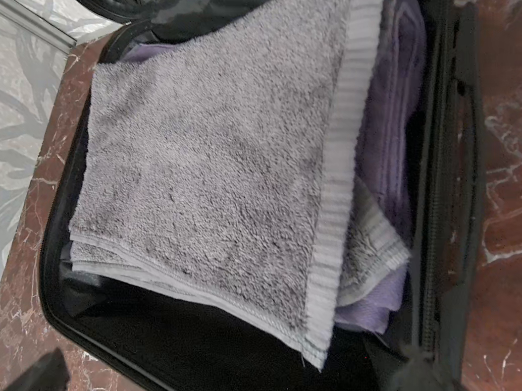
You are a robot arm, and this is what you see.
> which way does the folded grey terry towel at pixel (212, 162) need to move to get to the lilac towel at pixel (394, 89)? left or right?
right
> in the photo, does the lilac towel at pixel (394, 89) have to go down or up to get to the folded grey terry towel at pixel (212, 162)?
down
